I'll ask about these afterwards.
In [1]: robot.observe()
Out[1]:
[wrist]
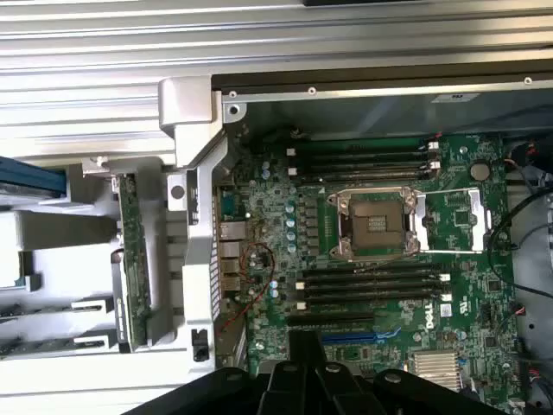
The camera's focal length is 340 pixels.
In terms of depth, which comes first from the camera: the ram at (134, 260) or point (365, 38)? The ram at (134, 260).
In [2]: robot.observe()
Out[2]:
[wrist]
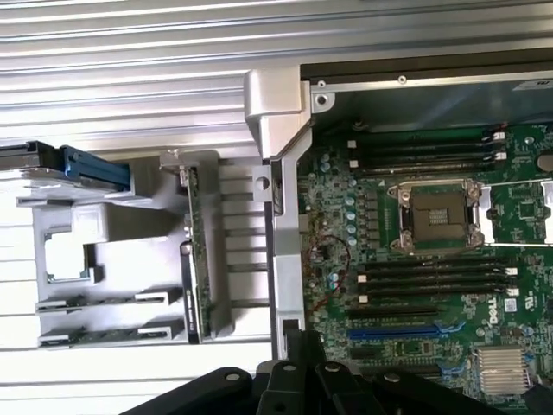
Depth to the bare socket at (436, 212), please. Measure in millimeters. 354 millimetres, roughly.
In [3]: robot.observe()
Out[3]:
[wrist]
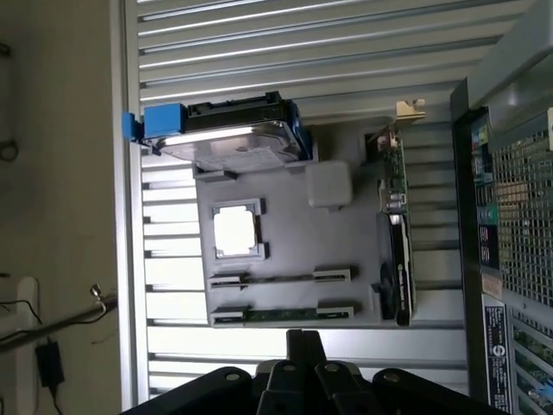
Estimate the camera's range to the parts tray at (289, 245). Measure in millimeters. Roughly 360 millimetres.
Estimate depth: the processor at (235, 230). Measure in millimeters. Roughly 357 millimetres.
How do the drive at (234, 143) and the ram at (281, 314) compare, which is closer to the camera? The drive, I think.
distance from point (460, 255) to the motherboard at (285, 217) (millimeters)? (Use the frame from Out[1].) 192 millimetres or so.
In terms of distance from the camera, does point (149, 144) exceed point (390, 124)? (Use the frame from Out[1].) Yes.
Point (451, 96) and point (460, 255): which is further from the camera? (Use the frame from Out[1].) It's point (460, 255).
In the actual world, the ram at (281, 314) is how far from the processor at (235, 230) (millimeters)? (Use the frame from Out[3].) Around 99 millimetres, point to point.
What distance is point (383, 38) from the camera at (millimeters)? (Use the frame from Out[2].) The depth is 376 millimetres.
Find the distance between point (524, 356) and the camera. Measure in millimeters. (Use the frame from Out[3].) Depth: 283 millimetres.
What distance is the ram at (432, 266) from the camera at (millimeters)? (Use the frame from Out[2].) 351 millimetres, roughly.
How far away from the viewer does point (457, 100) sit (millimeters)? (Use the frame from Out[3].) About 312 millimetres.
